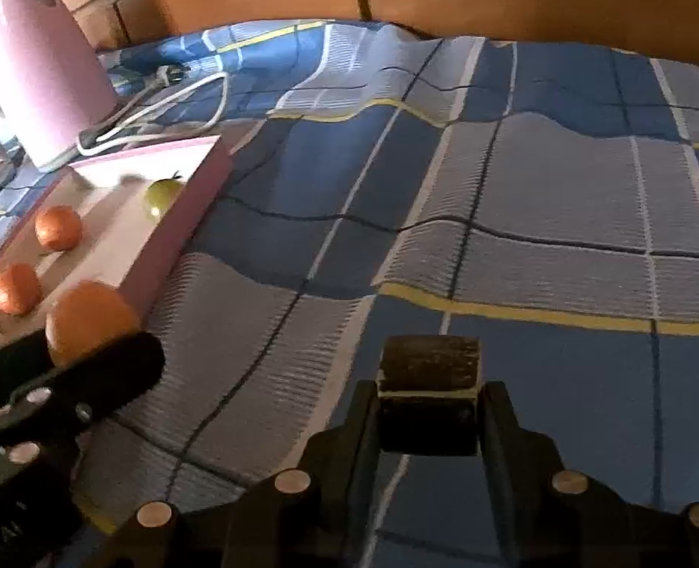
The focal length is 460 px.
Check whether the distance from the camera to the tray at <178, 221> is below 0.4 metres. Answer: Yep.
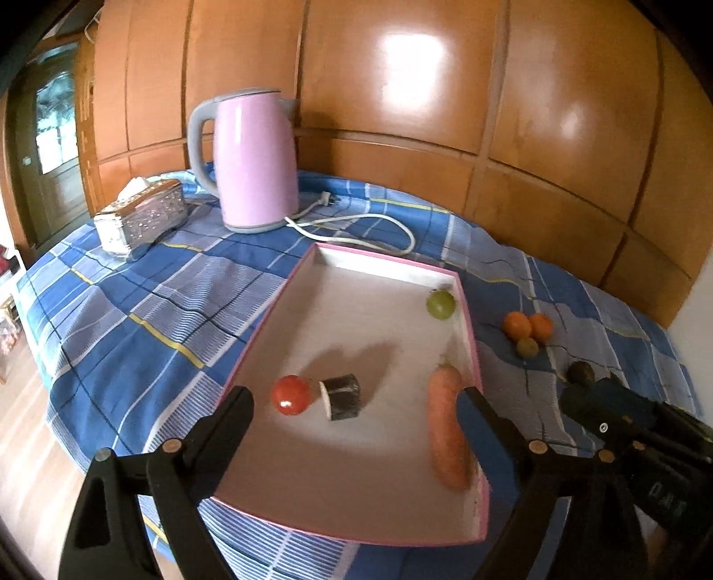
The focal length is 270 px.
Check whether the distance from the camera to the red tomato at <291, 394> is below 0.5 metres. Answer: Yep.
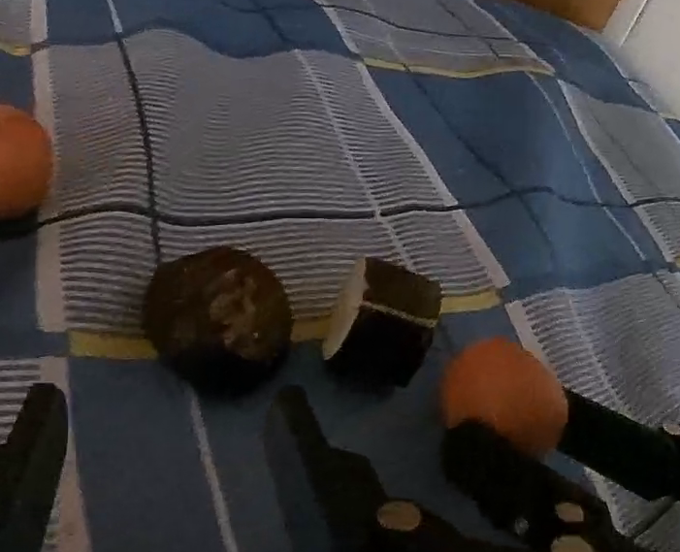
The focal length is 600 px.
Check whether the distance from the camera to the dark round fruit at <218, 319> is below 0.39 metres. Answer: Yep.
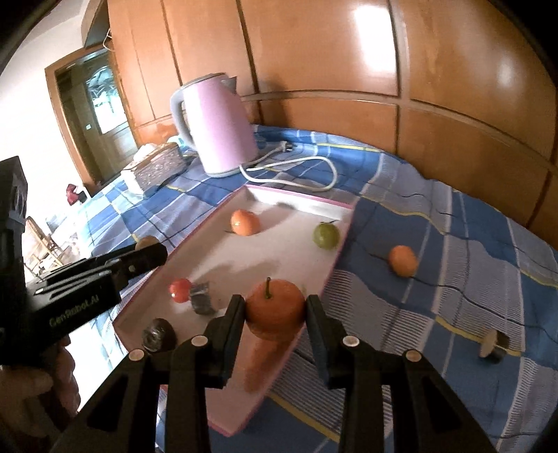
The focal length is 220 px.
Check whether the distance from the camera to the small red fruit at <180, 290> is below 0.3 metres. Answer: Yep.
